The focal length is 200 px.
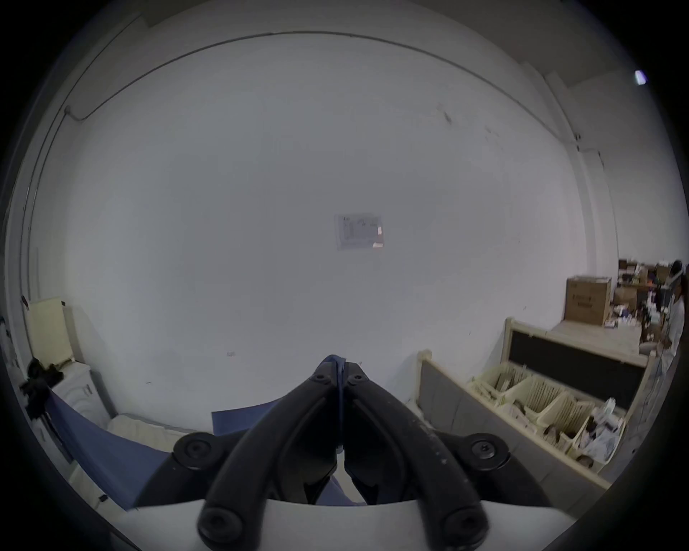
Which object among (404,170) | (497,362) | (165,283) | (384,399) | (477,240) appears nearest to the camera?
(384,399)

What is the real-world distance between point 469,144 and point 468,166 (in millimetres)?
216

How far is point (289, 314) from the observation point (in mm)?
874

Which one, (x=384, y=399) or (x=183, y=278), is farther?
(x=183, y=278)

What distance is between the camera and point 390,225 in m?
0.953

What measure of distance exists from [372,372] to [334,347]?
0.825ft

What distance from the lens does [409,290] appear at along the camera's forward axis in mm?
990

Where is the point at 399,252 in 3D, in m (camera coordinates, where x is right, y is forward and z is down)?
(0.267, 0.968, -0.115)

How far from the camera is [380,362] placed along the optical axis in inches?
38.36

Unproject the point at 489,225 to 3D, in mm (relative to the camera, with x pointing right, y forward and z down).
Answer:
(954, 1099, -332)

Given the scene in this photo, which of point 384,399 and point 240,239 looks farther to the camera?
point 240,239

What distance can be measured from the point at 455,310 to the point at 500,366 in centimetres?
78.2

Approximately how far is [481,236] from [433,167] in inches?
20.36

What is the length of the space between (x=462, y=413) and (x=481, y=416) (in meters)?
0.111

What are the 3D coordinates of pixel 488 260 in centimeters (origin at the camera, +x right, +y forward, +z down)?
(92.9, 110.5, -10.3)

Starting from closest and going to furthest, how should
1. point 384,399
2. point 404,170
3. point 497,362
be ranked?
point 384,399
point 404,170
point 497,362

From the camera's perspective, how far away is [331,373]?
0.306 ft

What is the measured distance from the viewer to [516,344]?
43.53 inches

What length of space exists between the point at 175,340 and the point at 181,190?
0.740 metres

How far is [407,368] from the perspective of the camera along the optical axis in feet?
3.313

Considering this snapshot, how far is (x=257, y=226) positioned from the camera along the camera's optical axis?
2.708 ft

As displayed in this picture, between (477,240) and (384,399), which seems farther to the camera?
(477,240)

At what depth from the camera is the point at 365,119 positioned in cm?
89.6
